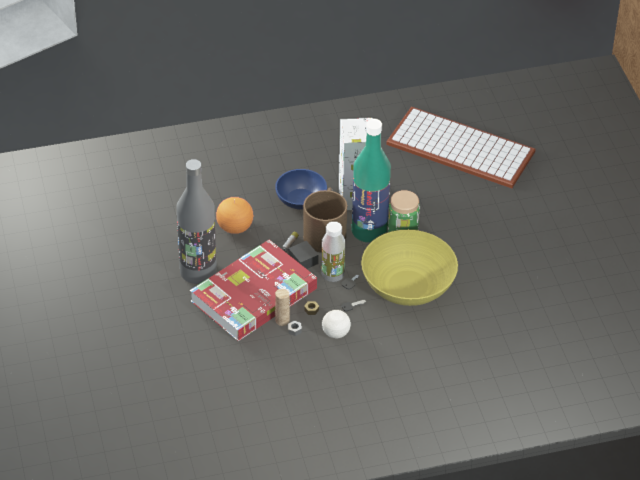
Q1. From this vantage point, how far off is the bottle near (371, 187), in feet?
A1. 13.2 ft

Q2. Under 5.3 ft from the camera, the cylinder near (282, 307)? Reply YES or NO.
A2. NO

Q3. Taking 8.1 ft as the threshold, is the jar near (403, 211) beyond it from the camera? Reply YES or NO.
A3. YES

